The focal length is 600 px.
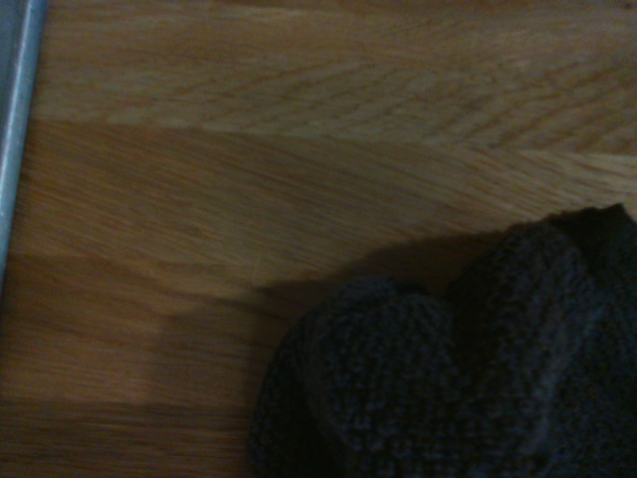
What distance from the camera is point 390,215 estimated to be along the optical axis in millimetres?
234

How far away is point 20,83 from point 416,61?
15.5cm

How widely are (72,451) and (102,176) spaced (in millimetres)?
101

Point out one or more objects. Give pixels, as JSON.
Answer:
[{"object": "cloth", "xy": [468, 368]}]

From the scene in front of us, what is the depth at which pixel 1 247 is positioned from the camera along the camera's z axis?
8.79 inches

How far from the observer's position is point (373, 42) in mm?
246

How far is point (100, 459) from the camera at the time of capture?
21.7 centimetres

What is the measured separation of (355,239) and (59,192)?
0.376 feet

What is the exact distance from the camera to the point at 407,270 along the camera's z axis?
0.757 feet

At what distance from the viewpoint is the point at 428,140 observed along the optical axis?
240mm

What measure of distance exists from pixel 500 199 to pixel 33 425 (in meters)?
0.192

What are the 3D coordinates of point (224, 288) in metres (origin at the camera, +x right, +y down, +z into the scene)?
(-0.036, 0.021, 0.228)

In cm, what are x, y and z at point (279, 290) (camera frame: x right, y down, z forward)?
(-1.5, 2.2, 22.9)

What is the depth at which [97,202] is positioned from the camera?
0.761 feet

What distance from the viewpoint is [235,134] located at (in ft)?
0.780
